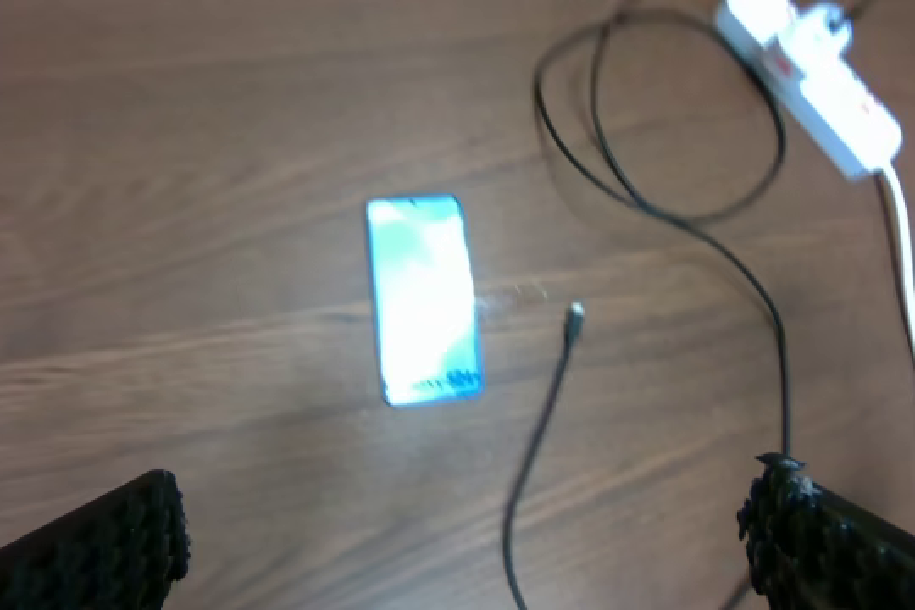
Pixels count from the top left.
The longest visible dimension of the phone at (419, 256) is 16 centimeters.
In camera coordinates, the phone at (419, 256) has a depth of 43 centimeters.
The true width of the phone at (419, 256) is 8 centimeters.
